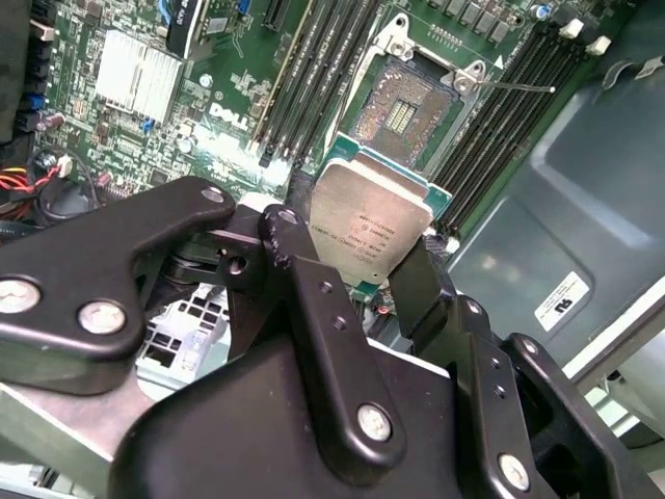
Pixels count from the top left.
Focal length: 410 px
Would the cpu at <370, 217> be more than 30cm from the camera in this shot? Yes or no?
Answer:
no
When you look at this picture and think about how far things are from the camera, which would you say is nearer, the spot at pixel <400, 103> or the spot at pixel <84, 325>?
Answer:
the spot at pixel <84, 325>
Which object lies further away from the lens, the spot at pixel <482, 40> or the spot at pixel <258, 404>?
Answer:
the spot at pixel <482, 40>
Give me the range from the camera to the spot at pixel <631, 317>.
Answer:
15.9cm
